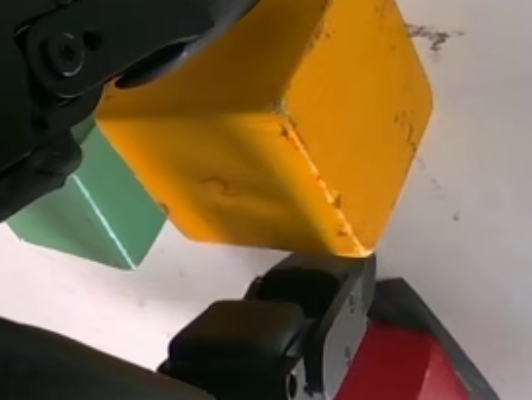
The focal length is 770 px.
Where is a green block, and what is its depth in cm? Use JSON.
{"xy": [100, 217], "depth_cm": 20.7}
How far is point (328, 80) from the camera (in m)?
0.146
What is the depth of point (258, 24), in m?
0.155
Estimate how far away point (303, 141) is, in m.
0.141
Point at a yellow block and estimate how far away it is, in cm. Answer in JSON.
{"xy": [277, 143], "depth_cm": 14.2}
